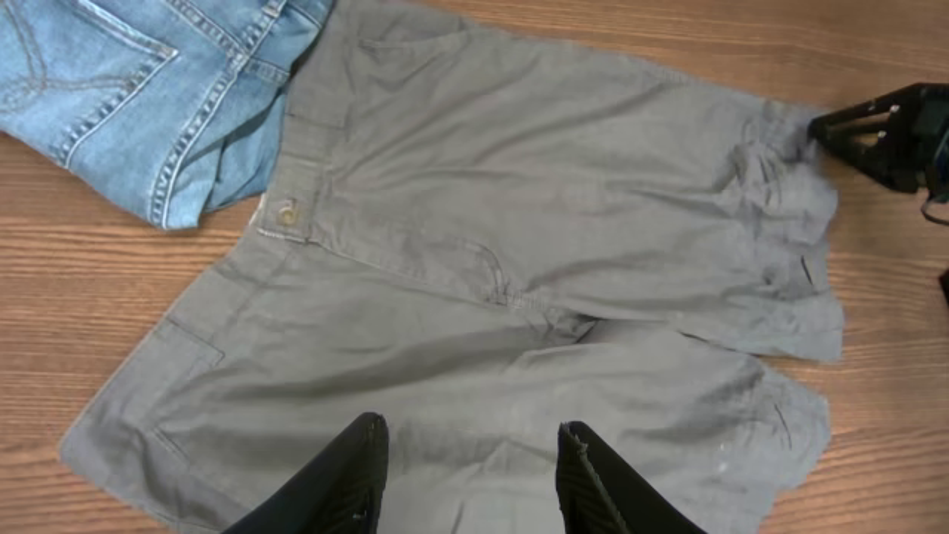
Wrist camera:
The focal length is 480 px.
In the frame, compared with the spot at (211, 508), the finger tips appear higher.
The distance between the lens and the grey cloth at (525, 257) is 41.9 cm.
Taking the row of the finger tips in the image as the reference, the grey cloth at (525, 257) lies above it.
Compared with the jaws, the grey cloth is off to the right.
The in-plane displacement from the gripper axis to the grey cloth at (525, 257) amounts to 4.4 cm to the right and 10.4 cm down.
